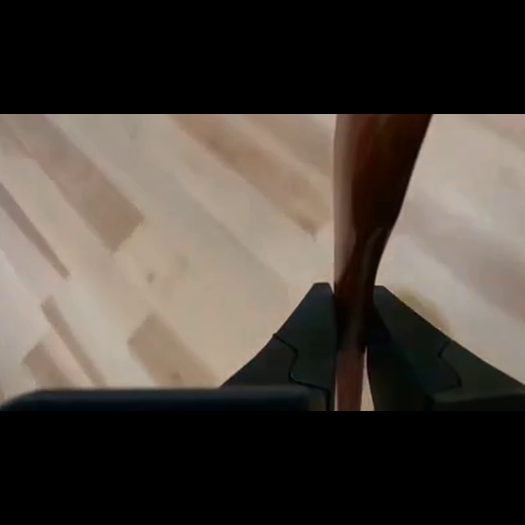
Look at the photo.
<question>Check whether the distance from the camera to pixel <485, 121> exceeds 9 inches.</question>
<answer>Yes.</answer>
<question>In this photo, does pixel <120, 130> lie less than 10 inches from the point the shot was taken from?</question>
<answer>No.</answer>
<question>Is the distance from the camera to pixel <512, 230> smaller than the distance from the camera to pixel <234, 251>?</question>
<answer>Yes.</answer>
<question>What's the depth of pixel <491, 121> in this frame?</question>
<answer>About 12.4 inches.</answer>
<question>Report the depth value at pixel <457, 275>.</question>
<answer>About 11.8 inches.</answer>
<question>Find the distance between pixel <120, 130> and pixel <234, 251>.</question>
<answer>About 8.0 inches.</answer>
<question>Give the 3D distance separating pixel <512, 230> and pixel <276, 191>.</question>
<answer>About 7.6 inches.</answer>
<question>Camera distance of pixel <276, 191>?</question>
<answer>About 14.7 inches.</answer>
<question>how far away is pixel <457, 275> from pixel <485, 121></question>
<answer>About 5.0 inches.</answer>
